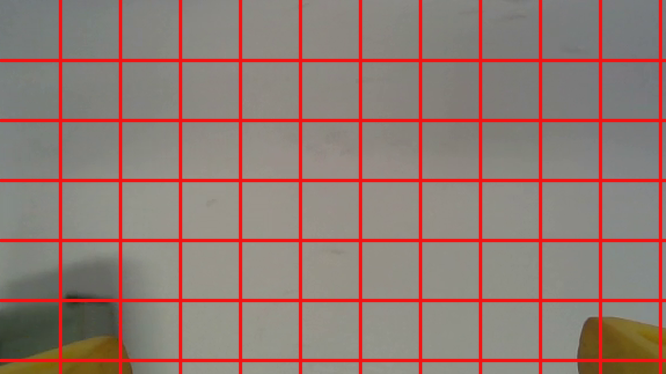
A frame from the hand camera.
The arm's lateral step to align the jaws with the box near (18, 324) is 23.7 centimeters left.
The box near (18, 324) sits 32.9 centimeters from the camera.
